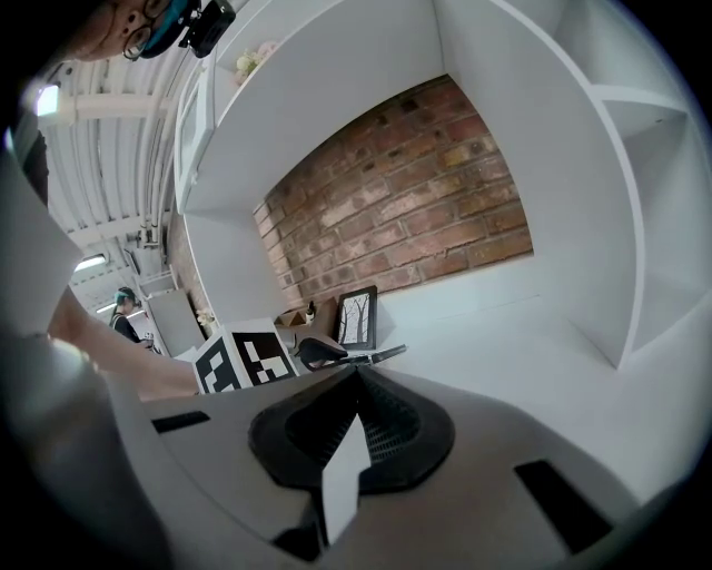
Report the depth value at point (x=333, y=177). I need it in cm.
44.2 cm
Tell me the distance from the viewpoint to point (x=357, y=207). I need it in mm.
441 mm
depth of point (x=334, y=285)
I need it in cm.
55.5 cm
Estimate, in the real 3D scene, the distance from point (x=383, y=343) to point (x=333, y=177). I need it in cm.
46.7 cm
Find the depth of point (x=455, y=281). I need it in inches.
12.5 in
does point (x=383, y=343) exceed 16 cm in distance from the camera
yes
